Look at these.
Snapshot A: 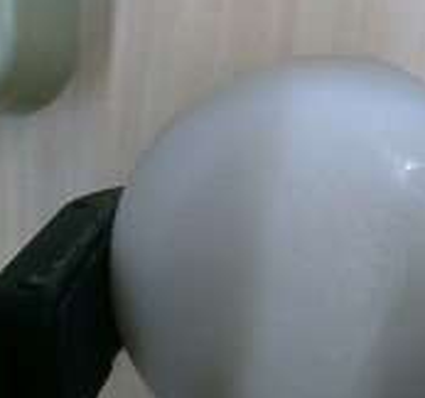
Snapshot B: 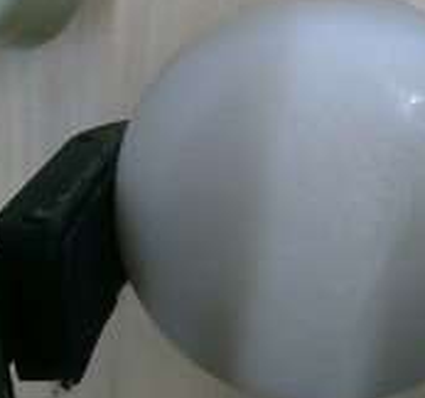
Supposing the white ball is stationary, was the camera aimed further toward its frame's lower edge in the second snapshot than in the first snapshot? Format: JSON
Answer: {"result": "yes"}
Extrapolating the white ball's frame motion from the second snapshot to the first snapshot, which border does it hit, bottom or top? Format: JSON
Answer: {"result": "bottom"}
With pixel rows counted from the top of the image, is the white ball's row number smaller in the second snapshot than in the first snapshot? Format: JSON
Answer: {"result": "yes"}
